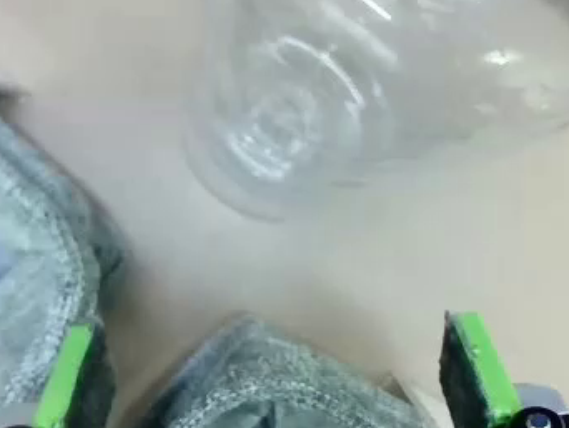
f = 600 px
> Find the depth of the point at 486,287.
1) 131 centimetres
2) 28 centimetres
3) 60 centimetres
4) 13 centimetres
2) 28 centimetres
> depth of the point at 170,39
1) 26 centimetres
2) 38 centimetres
1) 26 centimetres
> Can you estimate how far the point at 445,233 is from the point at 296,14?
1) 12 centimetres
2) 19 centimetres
1) 12 centimetres
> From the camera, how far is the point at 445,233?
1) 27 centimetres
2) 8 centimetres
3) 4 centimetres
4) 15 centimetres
1) 27 centimetres
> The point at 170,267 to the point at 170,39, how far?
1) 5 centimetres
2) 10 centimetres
2) 10 centimetres
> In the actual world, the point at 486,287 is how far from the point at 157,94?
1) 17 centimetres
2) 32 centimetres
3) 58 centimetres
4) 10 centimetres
1) 17 centimetres
